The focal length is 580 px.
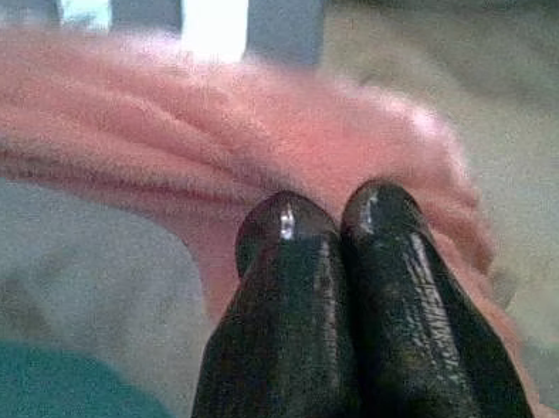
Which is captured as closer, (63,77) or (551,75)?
(63,77)

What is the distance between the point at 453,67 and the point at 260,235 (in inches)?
35.26

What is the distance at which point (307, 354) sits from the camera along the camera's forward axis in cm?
5.8

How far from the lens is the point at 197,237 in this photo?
0.111m

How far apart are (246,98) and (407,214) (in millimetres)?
50

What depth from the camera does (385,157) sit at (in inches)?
4.31

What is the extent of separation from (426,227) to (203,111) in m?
0.051

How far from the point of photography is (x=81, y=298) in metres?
0.128

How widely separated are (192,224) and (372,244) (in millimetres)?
46

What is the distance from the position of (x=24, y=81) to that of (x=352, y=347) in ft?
0.309

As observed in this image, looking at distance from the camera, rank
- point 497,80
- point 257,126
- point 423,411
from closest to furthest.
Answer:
point 423,411 → point 257,126 → point 497,80

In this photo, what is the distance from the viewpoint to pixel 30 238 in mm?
126

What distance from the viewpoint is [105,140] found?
11.0 centimetres

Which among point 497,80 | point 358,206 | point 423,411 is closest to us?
point 423,411

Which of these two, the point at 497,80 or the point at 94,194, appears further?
the point at 497,80

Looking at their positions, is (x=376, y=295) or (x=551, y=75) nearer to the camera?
(x=376, y=295)

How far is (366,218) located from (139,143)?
50 mm

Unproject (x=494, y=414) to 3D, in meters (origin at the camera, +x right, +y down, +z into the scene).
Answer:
(0.021, 0.020, 0.056)

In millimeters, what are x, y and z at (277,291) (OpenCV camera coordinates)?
(0, 9, 65)

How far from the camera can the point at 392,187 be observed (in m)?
0.087

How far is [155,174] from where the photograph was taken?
0.106m

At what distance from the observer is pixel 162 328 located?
0.122 metres

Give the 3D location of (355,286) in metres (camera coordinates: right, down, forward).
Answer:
(0.009, 0.010, 0.071)
